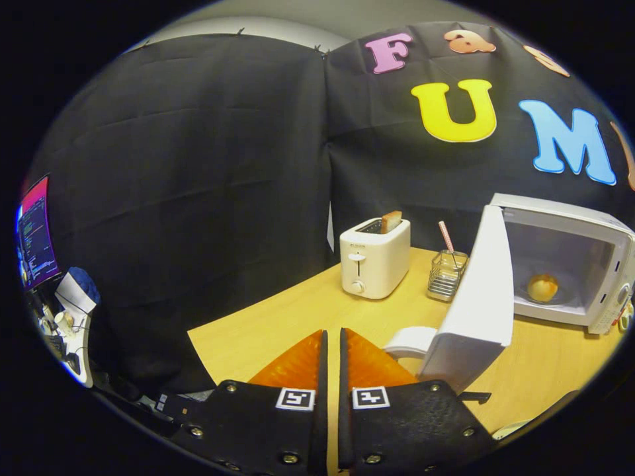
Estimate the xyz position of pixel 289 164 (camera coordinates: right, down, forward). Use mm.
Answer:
(-118, -343, 830)

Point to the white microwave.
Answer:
(594, 264)

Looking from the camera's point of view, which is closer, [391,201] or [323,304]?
[323,304]

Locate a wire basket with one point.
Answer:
(445, 274)

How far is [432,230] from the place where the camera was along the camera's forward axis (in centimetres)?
72.3

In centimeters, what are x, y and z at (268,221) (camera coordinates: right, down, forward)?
(-19.1, -7.3, 82.2)

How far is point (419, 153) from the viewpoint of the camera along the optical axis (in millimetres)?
676

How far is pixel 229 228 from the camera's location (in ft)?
2.39

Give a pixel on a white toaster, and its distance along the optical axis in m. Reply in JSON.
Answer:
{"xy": [374, 258], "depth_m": 0.430}

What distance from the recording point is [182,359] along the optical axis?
63.2 centimetres

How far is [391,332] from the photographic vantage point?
14.08 inches

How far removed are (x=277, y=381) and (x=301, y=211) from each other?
860 mm

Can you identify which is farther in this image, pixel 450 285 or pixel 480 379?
pixel 450 285

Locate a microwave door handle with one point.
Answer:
(410, 342)

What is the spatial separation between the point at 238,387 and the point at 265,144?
0.85 meters

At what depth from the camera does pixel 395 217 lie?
489mm

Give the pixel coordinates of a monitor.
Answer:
(35, 231)

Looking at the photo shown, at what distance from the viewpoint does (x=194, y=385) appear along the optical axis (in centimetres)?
65.2

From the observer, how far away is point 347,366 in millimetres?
92

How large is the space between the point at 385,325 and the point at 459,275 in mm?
207

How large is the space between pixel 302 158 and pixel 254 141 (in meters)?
0.23

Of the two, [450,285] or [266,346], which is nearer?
[266,346]
